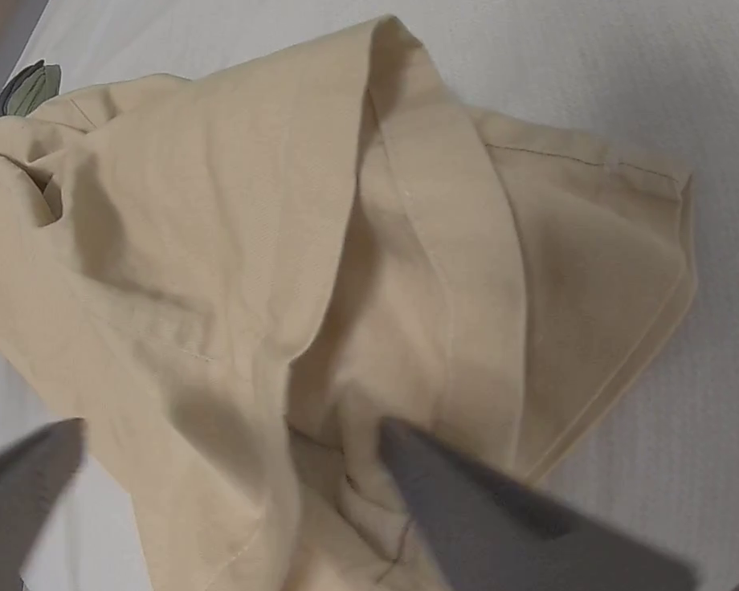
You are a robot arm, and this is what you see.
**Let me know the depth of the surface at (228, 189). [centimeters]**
11 cm.

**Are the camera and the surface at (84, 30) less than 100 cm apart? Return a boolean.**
True

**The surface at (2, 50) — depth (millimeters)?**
690 mm.

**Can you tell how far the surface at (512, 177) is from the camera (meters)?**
0.11 m.

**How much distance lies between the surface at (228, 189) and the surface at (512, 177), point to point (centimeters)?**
8 cm.

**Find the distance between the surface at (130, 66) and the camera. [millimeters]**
285 mm.

